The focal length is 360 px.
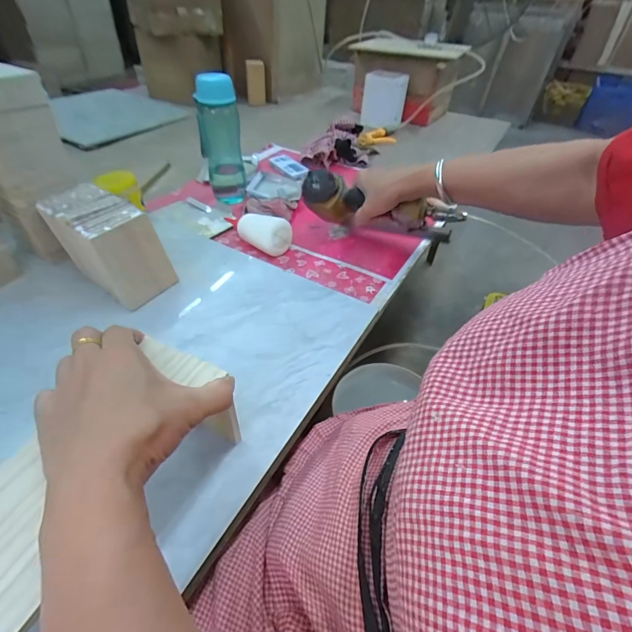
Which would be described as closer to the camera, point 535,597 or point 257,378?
point 535,597

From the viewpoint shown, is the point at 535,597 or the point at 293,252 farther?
the point at 293,252

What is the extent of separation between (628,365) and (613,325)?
21mm

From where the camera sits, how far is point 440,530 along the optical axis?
0.473 feet

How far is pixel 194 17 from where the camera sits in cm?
107.4

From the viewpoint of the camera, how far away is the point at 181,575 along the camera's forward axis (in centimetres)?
28.8

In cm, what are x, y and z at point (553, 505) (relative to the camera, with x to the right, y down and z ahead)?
(8.0, 6.4, 12.1)

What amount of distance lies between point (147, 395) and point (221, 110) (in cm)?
60.9

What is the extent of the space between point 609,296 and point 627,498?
92mm

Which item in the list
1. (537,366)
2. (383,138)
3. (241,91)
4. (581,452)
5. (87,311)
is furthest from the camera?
(241,91)

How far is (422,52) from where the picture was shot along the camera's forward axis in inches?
44.04

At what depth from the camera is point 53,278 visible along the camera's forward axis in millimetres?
521

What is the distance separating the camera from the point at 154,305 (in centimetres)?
50.9

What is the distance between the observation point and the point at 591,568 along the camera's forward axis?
0.349 ft

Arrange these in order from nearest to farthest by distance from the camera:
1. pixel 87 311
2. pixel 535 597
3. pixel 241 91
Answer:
pixel 535 597 → pixel 87 311 → pixel 241 91

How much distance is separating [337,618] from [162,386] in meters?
0.207

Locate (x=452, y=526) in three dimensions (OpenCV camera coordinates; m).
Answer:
(0.054, 0.083, 0.141)

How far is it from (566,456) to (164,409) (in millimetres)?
210

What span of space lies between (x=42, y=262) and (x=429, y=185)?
590 millimetres

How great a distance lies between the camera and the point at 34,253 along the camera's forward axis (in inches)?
21.99

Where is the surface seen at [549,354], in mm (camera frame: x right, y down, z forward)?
(111, 18, 171)

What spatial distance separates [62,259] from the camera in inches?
21.76

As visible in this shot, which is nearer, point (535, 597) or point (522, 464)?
point (535, 597)
